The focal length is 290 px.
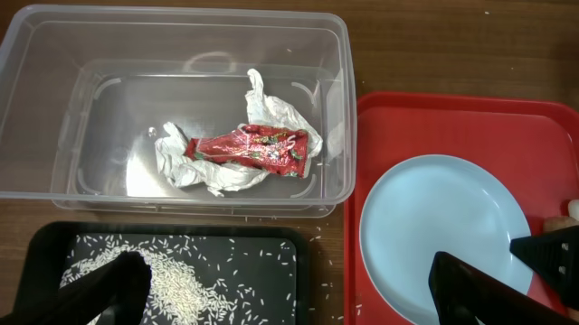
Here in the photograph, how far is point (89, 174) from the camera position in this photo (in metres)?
0.344

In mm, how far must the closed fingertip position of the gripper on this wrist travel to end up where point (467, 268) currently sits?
52

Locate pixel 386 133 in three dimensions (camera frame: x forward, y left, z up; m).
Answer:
(0.359, -0.119, 0.039)

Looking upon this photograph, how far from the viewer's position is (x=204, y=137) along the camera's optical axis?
14.02 inches

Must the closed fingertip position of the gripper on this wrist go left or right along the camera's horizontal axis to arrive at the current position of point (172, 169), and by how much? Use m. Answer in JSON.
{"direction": "left", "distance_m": 0.132}

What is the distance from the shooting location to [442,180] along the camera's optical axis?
1.116 feet

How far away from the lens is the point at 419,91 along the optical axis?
1.237ft

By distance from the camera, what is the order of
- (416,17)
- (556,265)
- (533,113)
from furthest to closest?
(416,17), (533,113), (556,265)

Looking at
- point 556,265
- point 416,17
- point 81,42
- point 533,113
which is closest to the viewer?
point 556,265

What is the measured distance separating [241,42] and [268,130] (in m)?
0.102

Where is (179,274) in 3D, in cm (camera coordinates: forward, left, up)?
(31.3, 11.8, -11.8)

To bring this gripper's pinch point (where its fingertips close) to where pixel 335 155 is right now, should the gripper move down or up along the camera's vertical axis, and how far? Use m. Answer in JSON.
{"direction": "up", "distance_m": 0.043}

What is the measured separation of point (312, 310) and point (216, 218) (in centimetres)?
14.3

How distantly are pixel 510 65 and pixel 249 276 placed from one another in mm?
430

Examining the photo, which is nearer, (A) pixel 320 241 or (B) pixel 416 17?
(A) pixel 320 241

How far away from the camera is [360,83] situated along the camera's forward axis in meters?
0.379

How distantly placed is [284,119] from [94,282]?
0.940 ft

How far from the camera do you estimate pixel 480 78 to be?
1.257 feet

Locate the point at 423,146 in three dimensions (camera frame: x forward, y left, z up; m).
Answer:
(0.355, -0.163, 0.022)

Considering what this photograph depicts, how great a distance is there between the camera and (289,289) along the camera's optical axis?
311 millimetres

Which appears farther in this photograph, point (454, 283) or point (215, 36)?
point (215, 36)

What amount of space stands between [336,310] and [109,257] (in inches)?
9.89

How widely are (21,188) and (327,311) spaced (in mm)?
338

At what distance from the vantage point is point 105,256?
317 mm

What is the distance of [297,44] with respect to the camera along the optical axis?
324mm

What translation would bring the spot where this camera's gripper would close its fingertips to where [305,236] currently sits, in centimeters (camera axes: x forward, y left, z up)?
(23.2, -1.8, -4.7)

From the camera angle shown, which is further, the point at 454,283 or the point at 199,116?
the point at 199,116
